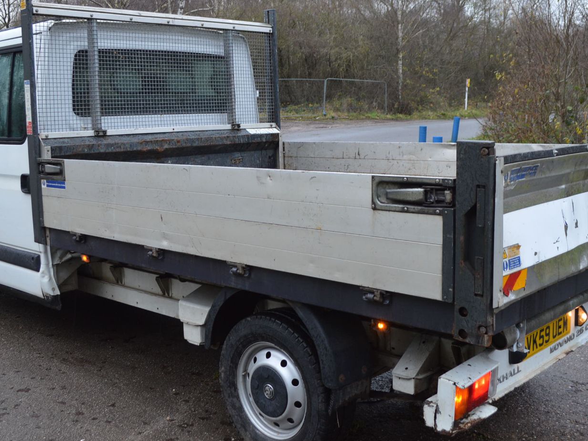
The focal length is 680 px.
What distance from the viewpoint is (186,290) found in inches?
163

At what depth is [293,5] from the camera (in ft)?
106

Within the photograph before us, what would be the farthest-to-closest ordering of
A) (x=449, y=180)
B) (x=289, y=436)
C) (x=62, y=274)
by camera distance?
(x=62, y=274) → (x=289, y=436) → (x=449, y=180)

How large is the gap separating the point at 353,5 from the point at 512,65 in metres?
23.5

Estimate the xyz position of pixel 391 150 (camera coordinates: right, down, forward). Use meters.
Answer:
(0.71, -0.51, 4.90)

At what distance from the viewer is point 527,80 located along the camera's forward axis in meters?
10.6

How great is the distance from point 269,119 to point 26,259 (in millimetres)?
2328

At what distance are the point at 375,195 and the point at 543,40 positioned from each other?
8.32 m

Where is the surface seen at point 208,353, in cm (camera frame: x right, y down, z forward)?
(-63, 98, 506)

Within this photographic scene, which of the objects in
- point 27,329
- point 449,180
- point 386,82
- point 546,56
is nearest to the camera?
point 449,180

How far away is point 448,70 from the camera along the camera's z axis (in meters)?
35.3

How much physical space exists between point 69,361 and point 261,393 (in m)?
2.01

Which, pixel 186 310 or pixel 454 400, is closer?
pixel 454 400

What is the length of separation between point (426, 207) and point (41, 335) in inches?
154

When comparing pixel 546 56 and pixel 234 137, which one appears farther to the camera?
pixel 546 56

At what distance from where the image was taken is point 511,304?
275 cm

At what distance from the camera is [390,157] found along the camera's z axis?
490cm

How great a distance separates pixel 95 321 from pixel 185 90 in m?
2.10

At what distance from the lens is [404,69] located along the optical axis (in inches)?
1345

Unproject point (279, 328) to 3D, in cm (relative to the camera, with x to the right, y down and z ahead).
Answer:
(-7, 52, 332)

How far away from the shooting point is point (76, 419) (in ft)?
13.1

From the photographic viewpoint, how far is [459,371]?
289 centimetres
